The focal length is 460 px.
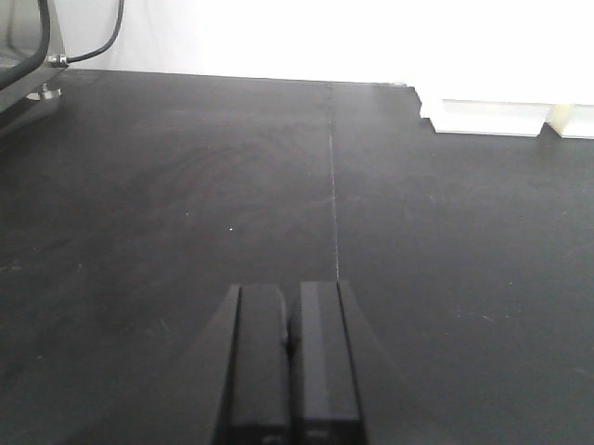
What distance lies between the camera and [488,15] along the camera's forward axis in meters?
0.713

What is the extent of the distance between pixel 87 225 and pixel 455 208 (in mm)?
344

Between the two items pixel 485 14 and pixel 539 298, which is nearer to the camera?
pixel 539 298

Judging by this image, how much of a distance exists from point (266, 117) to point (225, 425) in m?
0.587

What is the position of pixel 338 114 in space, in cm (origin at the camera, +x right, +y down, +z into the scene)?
(7.2, -12.8, 65.0)

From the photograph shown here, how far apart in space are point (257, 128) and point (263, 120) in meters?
0.027

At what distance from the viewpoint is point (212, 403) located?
7.0 centimetres

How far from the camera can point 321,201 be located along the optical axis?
0.453m

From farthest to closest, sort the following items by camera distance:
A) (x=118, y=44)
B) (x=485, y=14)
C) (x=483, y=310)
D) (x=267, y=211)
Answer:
(x=118, y=44)
(x=485, y=14)
(x=267, y=211)
(x=483, y=310)

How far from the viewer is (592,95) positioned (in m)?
0.546

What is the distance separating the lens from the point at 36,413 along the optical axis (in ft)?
0.843

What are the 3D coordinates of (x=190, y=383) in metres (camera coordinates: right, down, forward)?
(-0.016, 0.029, 0.076)

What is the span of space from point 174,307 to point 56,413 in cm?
9.6

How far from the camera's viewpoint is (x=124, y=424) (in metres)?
0.064

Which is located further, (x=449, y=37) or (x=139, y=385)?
(x=449, y=37)

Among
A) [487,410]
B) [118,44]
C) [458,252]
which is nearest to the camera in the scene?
[487,410]

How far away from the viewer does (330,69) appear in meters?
0.778

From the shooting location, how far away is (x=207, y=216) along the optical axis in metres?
0.425

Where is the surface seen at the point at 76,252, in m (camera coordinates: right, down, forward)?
(-0.173, 0.039, 0.377)

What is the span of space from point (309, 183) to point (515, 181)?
0.223 meters

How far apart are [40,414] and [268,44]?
0.644m

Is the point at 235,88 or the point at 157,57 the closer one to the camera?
the point at 235,88

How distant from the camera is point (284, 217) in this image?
0.429m
